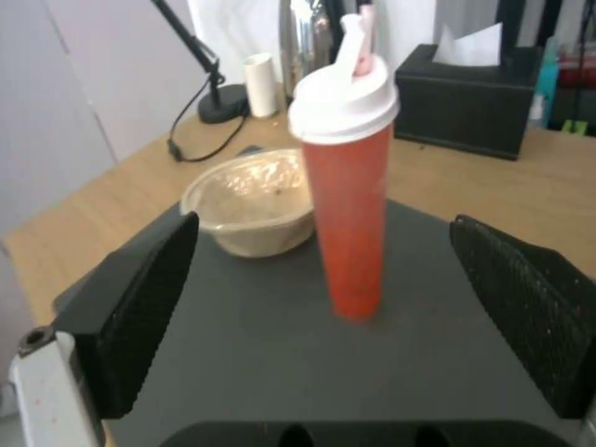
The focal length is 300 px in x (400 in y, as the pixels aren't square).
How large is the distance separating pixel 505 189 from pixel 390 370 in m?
0.29

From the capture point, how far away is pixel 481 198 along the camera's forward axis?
426mm

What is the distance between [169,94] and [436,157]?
95.0 centimetres

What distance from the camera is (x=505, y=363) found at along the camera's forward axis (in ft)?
0.91

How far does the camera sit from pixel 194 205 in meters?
0.41

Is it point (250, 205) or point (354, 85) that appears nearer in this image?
point (354, 85)

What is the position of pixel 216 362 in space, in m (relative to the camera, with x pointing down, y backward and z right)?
(0.113, -0.324, -0.090)

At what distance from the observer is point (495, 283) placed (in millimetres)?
95

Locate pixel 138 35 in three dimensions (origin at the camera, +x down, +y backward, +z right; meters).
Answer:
(-0.460, -0.976, -0.526)

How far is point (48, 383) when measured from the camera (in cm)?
6.1

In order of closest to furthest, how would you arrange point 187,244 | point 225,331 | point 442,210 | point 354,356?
point 187,244, point 354,356, point 225,331, point 442,210

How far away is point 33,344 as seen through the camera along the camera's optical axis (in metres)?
0.07

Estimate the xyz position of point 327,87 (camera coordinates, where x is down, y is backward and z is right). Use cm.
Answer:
(-8.1, -23.9, 2.2)

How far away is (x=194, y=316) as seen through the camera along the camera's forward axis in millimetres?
369

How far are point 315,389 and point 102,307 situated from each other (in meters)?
0.25

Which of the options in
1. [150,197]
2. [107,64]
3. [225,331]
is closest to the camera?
[225,331]

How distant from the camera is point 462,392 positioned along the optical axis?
26.6 cm

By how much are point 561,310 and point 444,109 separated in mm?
484

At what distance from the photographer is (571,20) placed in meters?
1.16

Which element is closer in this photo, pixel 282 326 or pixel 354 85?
pixel 354 85

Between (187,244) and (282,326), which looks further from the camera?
(282,326)

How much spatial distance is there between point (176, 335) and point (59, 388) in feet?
1.05

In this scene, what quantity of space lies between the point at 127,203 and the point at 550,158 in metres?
0.72
